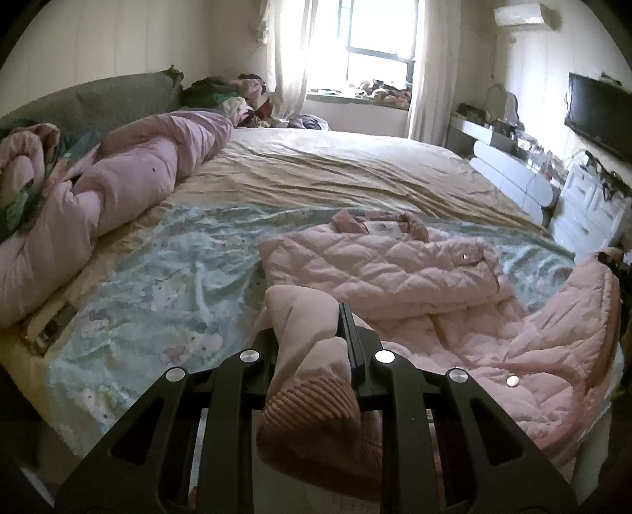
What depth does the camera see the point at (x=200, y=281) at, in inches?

Around 17.7 in.

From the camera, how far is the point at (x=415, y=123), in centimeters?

Around 232.1 cm.

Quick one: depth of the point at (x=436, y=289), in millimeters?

Around 359 mm.

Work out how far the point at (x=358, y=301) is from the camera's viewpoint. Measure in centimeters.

Around 34.3 cm.

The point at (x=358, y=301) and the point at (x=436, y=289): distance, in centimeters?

Around 13.6 cm.

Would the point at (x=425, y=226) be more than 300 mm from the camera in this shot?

Yes.

